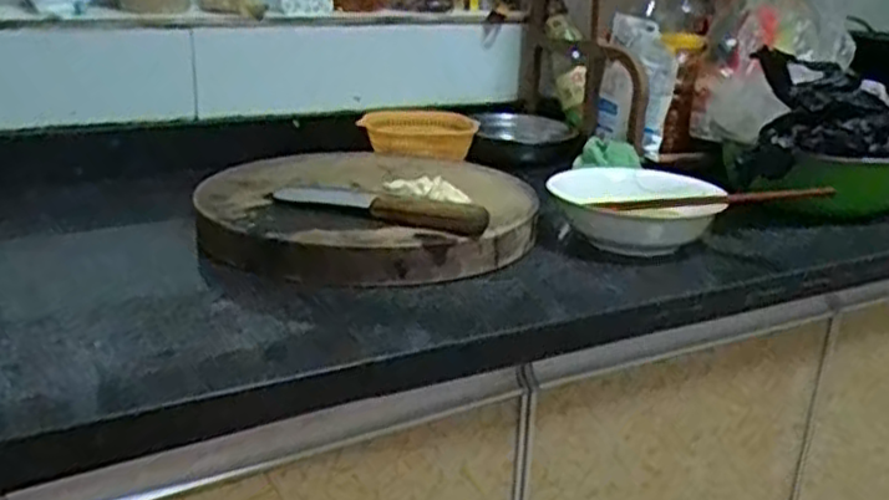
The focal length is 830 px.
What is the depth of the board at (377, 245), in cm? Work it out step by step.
Edge pixels: (195, 218), (538, 218)
Real size ≈ 33.9 cm
Apparent size = 538 − 195 = 343 px
Distance = focal length × real size / apparent size = 830 × 33.9 / 343 = 82.0 cm
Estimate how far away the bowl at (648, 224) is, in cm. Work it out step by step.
Edge pixels: (551, 196), (728, 205)
Real size ≈ 17.6 cm
Apparent size = √((728 − 551)² + (205 − 196)²) = 177 px
Distance = focal length × real size / apparent size = 830 × 17.6 / 177 = 82.5 cm
